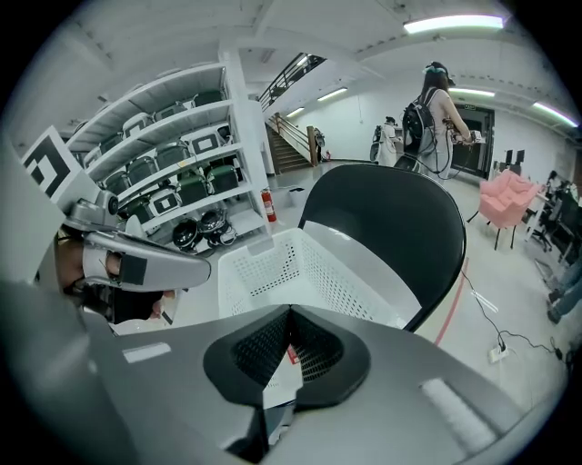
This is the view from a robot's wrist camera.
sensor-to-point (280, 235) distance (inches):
16.0
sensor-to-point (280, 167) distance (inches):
149.4
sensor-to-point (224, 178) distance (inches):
47.0
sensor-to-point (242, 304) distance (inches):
13.6
